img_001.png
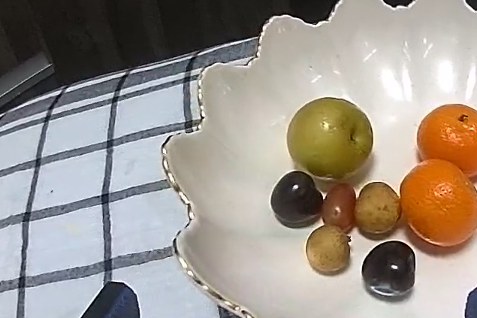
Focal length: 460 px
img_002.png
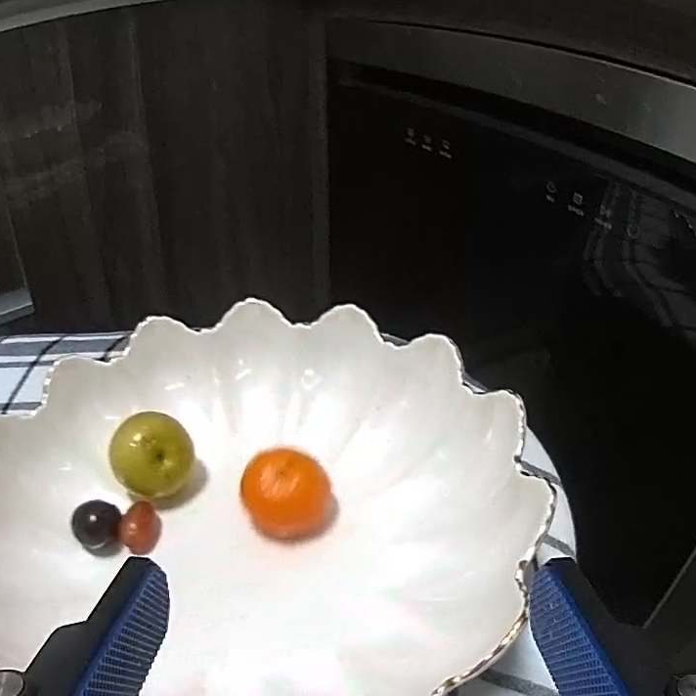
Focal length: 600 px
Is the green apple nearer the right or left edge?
left
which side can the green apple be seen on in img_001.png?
right
